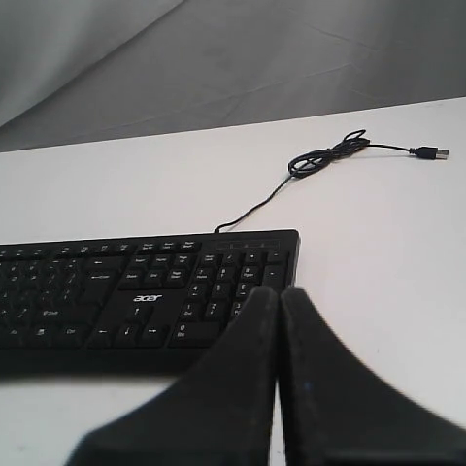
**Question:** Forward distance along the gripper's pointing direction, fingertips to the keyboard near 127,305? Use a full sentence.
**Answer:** Along the gripper's pointing direction, the keyboard near 127,305 lies ahead of the fingertips by 0.225 m.

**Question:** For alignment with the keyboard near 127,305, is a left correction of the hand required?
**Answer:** Yes.

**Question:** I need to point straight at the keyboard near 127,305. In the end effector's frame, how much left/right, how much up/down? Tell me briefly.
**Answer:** Move 0.111 m left and 0.124 m down.

